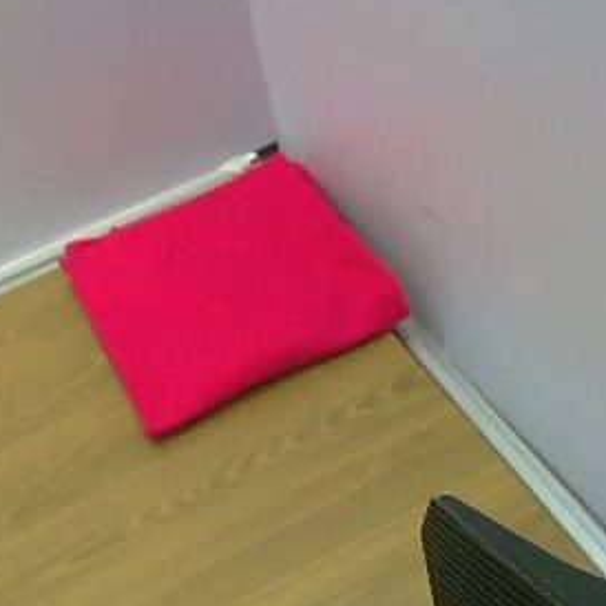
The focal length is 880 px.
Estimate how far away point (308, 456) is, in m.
0.594
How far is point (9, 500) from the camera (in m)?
0.630
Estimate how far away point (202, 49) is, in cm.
76.3
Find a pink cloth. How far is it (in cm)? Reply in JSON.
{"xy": [244, 284], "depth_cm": 67.8}
